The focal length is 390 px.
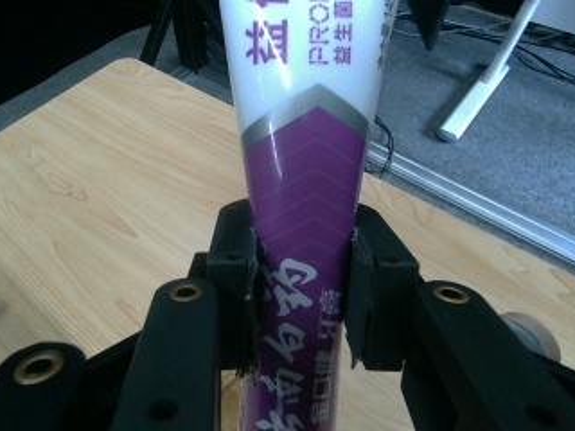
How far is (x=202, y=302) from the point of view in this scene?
0.067 meters

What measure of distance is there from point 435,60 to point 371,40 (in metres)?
1.715

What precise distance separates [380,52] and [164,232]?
1.030 ft

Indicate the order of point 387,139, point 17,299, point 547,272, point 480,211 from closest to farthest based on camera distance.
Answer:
point 17,299
point 547,272
point 480,211
point 387,139

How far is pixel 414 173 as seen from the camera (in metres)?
1.208

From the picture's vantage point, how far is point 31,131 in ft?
1.406

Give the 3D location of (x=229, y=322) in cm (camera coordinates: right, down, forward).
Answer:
(-1.2, 2.1, 7.7)

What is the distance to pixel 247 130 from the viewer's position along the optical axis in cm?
8.2

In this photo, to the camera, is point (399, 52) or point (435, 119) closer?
point (435, 119)

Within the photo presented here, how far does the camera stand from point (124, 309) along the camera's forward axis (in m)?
0.314

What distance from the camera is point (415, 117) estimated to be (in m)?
1.383

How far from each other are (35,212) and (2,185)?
5.8 cm

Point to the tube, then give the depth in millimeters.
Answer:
(308, 153), 80 millimeters

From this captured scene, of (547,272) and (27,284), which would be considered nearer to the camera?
(27,284)

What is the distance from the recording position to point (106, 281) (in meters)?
0.327

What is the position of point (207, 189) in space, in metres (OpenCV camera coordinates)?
(-0.081, -0.026, 0.390)

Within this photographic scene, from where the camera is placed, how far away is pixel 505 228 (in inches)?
43.70

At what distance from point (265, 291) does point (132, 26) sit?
69.07 inches
